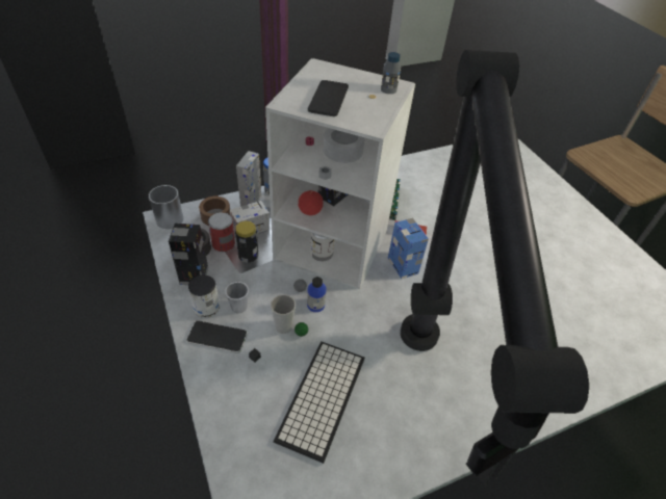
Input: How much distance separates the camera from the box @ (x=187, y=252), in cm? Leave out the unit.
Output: 138
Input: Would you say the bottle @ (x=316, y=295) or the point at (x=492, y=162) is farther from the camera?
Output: bottle @ (x=316, y=295)
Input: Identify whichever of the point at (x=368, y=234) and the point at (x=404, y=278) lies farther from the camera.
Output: point at (x=404, y=278)
